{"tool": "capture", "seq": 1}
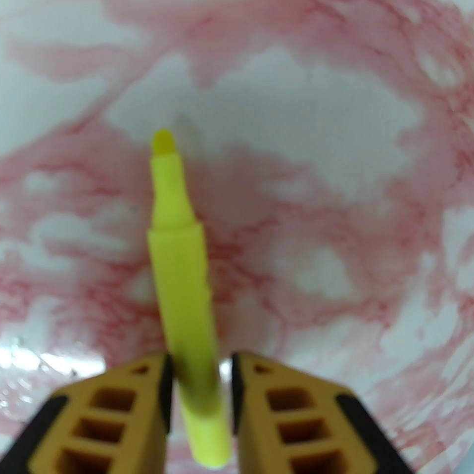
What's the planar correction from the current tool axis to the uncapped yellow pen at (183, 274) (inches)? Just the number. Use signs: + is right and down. [-0.3, -1.2]
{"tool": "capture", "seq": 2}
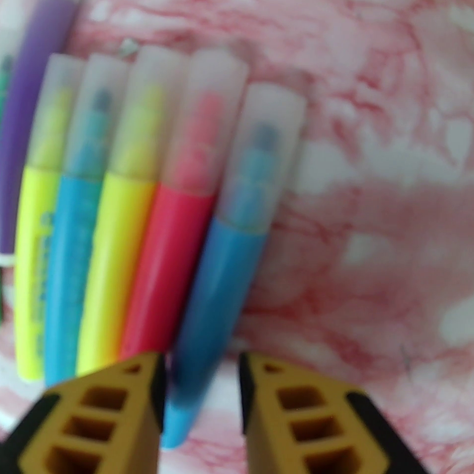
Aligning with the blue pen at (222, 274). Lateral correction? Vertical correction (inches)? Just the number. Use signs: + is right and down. [0.1, -1.2]
